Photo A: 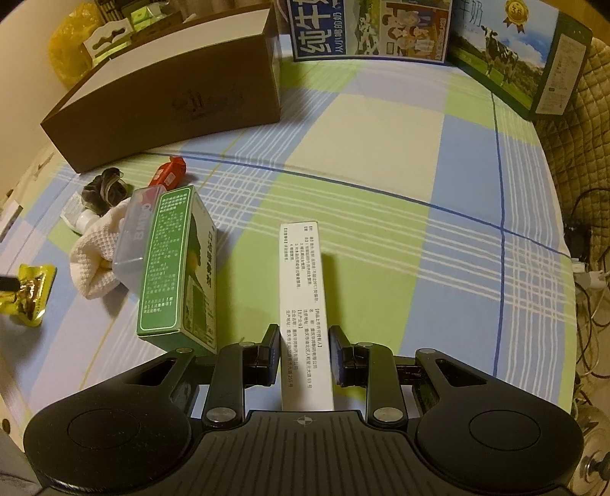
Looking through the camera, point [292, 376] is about twelve centimetres away.
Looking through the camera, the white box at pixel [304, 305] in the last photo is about fourteen centimetres away.
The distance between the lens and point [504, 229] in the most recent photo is twenty-one centimetres.
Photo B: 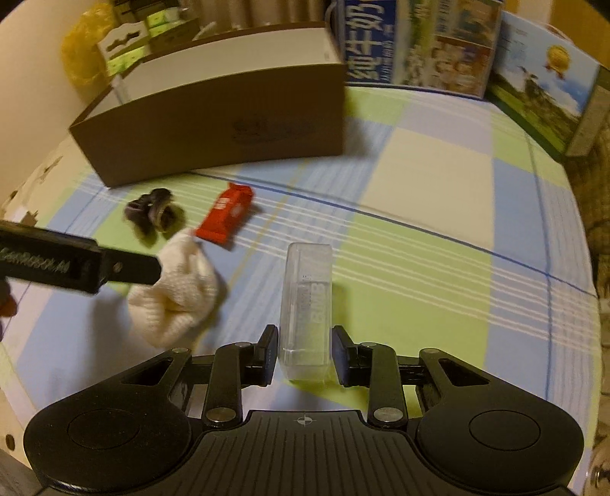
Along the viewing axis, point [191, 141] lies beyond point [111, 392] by twenty-three centimetres.
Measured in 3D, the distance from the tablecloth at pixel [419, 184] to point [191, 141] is twenty-six centimetres.
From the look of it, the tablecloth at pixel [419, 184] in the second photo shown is twenty-nine centimetres from the camera.
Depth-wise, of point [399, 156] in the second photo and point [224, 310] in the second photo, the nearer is point [224, 310] in the second photo.
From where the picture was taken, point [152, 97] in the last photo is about twenty-three centimetres away.
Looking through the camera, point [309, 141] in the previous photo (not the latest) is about twenty-nine centimetres away.
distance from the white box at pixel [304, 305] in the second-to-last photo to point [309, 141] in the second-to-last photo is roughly twenty-one centimetres
